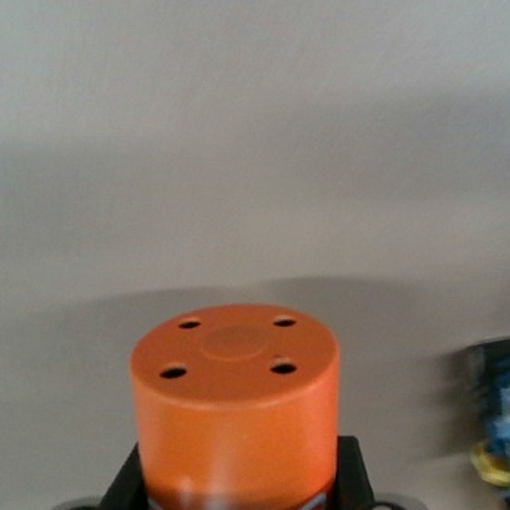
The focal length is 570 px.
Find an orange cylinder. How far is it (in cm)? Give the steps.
Location: (235, 382)
Edges: (141, 452), (334, 452)
Size in pixels = 334 - 141 = 193 px
Physical size ≈ 4.1 cm
Depth = focal length × physical size / size in pixels = 570 × 4.1 / 193 = 12.1 cm
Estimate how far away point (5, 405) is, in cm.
18.3
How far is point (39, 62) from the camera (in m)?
0.155
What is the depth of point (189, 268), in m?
0.175
